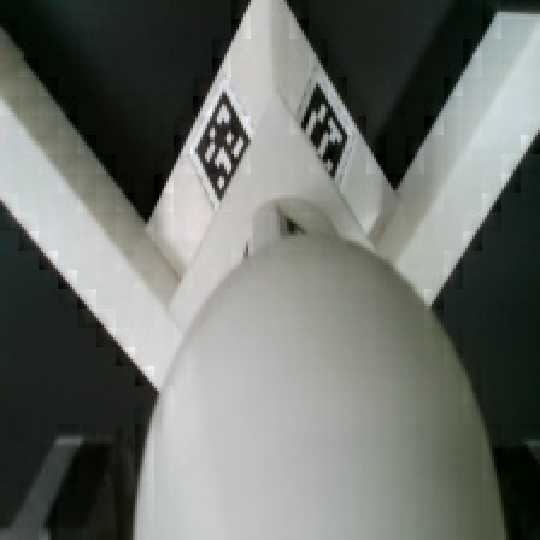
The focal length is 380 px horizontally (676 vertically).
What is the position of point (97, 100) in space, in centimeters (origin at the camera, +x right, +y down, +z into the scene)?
(-8.0, -4.2, 17.4)

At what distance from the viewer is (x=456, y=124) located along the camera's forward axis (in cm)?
17.1

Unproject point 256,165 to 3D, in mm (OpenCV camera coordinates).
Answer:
(-6, -18, 122)

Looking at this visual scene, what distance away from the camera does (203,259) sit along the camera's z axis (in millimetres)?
129

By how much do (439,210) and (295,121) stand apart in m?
0.078

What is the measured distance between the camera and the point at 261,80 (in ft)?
0.525

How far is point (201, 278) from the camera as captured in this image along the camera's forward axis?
12.9 cm

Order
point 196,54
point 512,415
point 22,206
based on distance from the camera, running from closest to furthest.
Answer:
point 22,206 → point 196,54 → point 512,415

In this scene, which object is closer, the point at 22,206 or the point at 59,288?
the point at 22,206

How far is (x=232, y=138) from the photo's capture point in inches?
6.48

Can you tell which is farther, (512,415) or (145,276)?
(512,415)

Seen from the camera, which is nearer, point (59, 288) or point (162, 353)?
point (162, 353)

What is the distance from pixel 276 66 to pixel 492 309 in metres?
0.143

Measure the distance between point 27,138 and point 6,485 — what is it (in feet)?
0.419

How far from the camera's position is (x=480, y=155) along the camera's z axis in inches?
6.27

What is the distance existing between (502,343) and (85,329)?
0.226 meters

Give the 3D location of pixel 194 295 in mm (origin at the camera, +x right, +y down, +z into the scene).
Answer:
(-27, 6, 131)

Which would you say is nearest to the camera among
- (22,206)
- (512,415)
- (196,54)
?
(22,206)

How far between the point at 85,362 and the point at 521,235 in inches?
9.17

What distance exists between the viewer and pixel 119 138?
178 millimetres

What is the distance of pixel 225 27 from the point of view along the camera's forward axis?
0.563ft

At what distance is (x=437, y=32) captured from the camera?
7.01 inches
